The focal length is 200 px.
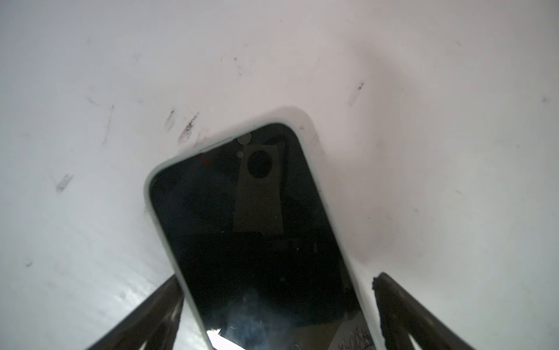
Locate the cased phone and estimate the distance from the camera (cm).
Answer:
[257,227], 9.3 cm

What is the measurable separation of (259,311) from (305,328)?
0.078 ft

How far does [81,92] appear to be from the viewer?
3.36 inches

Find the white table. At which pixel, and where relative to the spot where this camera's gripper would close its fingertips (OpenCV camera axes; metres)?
[90, 75], offset (-0.082, -0.090, -0.010)

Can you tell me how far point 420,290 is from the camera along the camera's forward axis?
0.104m

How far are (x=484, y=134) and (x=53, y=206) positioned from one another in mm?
212

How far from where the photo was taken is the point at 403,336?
3.13 inches

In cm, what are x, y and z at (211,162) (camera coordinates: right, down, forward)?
(-3.1, -0.4, 9.1)

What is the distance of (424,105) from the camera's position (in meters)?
0.102

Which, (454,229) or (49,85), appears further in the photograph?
(454,229)

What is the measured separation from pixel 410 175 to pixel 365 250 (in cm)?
4.3

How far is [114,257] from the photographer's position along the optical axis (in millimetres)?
89

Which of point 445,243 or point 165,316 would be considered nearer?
point 165,316

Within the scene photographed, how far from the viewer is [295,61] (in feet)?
0.311

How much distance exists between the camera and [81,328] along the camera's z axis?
0.088 meters

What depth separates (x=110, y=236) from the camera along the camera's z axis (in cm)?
8.8

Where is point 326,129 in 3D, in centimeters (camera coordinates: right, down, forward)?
(2.4, -1.9, 9.7)

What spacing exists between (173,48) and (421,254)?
0.508 ft
